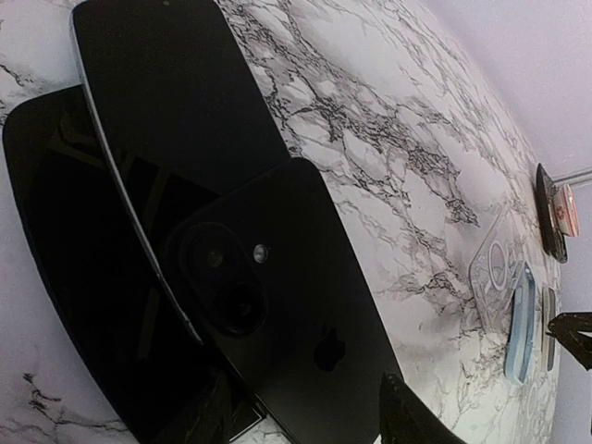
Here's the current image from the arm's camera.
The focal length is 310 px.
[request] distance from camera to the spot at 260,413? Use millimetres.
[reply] 110mm
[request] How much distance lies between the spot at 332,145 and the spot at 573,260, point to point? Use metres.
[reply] 0.840m
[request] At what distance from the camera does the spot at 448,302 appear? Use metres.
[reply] 0.214m
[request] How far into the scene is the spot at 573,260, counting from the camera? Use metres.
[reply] 0.608m
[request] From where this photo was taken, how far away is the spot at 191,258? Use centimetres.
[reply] 9.0cm
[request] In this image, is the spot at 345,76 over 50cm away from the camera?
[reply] no
